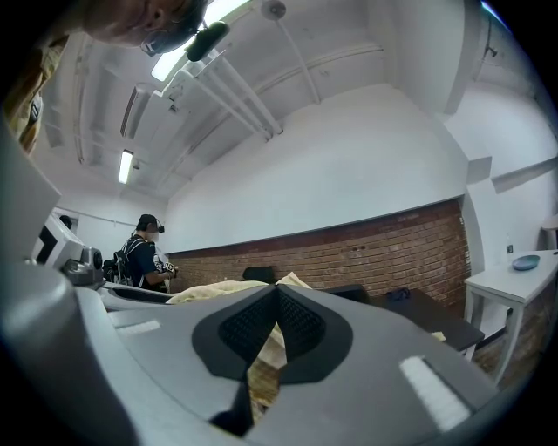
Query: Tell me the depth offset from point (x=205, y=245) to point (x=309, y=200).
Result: -0.71 m
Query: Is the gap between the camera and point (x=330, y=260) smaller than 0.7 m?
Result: no
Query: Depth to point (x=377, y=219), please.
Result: 1.02 m
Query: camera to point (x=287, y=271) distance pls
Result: 1.36 m
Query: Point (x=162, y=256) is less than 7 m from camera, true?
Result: yes
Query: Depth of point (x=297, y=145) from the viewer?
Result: 1.43 m
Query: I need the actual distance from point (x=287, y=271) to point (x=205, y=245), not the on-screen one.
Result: 1.43 m
